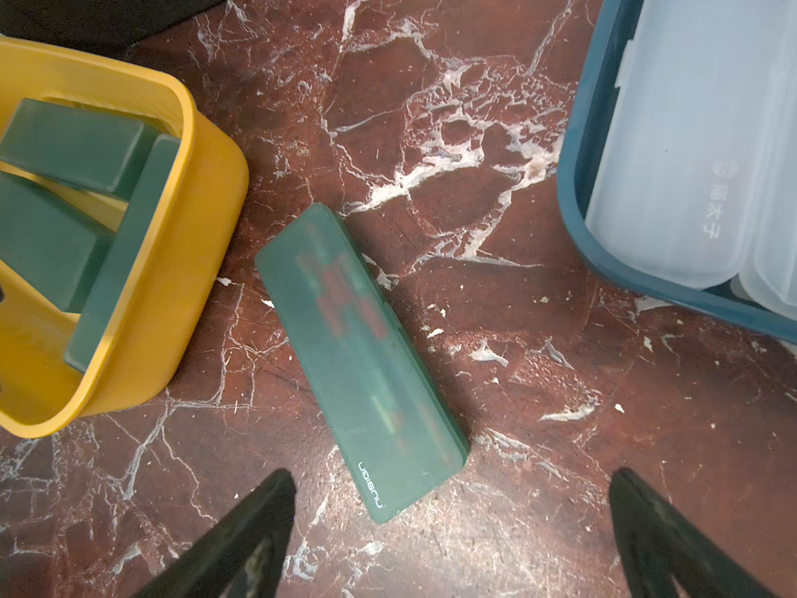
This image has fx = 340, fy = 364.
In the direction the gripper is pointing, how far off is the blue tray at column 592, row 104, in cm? 12.4 cm.
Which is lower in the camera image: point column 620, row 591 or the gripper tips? Point column 620, row 591.
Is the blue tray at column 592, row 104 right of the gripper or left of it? Right.
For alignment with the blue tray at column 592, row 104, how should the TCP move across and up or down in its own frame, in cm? Right 6.9 cm, up 9.2 cm.
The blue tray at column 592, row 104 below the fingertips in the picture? No.
